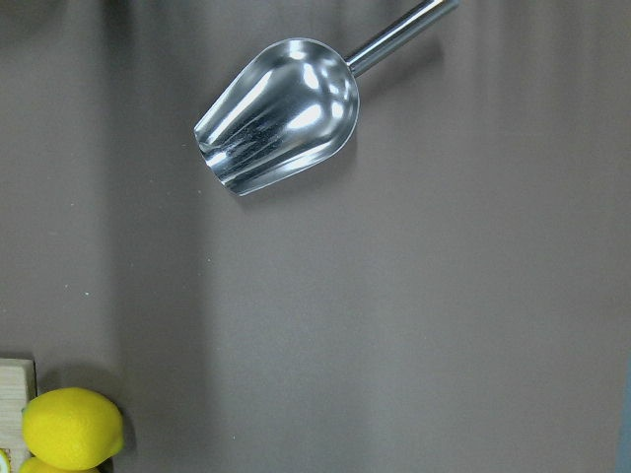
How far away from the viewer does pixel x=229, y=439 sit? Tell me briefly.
The estimated depth of pixel x=229, y=439 from the camera is 0.449 meters.
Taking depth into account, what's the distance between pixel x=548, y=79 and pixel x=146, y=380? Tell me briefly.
As the crow flies, pixel x=548, y=79 to pixel x=146, y=380 is 0.461 meters.
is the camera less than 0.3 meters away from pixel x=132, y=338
No.
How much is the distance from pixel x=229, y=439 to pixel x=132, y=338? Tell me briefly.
The straight-line distance between pixel x=229, y=439 and pixel x=132, y=338 is 0.137 meters.
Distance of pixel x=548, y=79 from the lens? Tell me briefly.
Measured from the camera, pixel x=548, y=79 is 0.399 meters away.
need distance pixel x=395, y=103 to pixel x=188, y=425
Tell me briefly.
Pixel x=395, y=103 and pixel x=188, y=425 sit about 0.361 meters from each other.
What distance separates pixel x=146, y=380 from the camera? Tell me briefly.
The depth of pixel x=146, y=380 is 0.437 meters.
